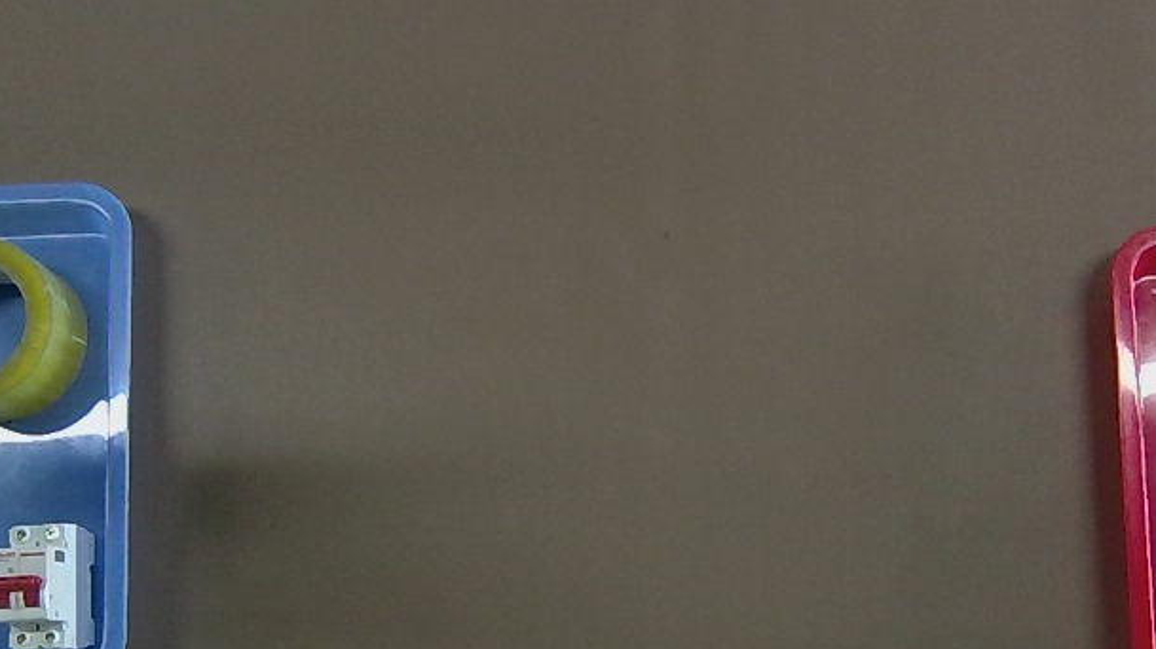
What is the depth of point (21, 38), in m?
0.889
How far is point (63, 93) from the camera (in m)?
0.887
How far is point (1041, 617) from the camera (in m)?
0.849
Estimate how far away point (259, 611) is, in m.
0.849
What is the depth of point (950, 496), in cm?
85.5
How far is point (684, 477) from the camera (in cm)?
86.0
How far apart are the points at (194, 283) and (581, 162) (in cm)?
27.4
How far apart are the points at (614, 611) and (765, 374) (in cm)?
18.7
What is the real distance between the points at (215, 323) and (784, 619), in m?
0.430
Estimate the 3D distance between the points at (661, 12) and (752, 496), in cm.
34.1
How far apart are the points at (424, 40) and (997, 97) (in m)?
0.394
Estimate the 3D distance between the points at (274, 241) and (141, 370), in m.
0.123
